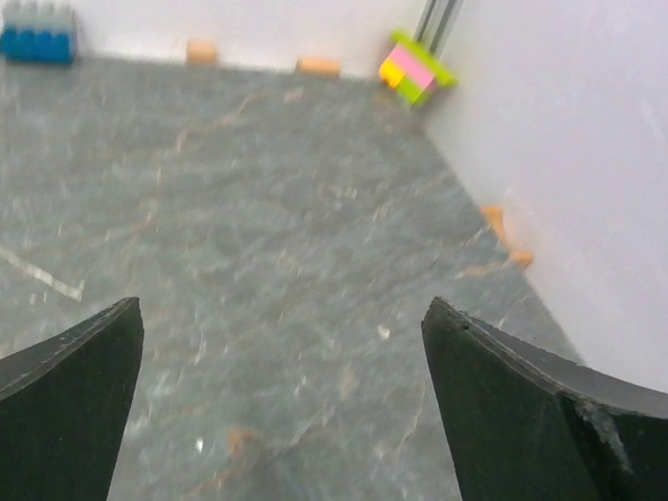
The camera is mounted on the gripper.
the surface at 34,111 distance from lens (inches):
16
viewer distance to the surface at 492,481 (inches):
4
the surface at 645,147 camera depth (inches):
15
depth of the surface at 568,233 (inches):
17
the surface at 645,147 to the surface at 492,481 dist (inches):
14
